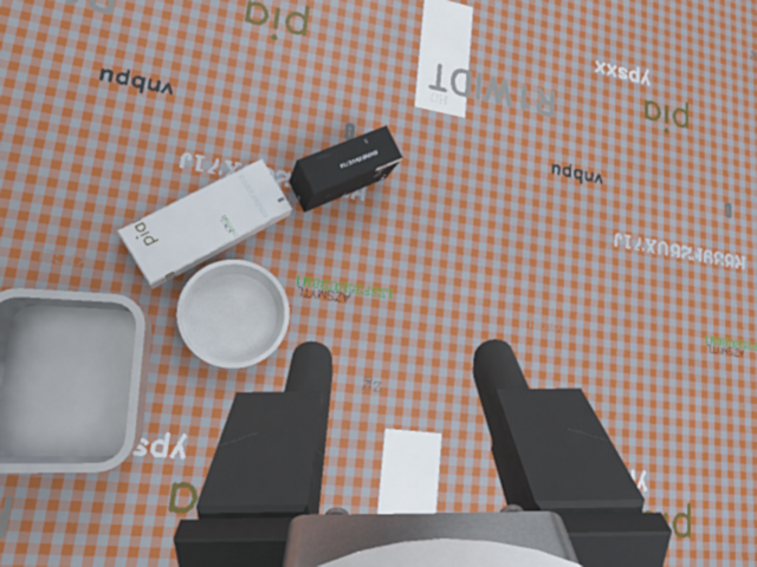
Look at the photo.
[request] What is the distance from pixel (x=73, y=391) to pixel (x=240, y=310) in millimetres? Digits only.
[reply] 93
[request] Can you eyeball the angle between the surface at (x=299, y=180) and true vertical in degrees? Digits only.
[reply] 1
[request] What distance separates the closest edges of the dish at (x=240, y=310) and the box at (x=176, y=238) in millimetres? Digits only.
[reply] 6
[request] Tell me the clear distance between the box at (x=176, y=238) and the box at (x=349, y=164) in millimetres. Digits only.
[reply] 8
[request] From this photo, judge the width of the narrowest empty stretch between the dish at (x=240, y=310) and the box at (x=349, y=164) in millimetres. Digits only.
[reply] 44
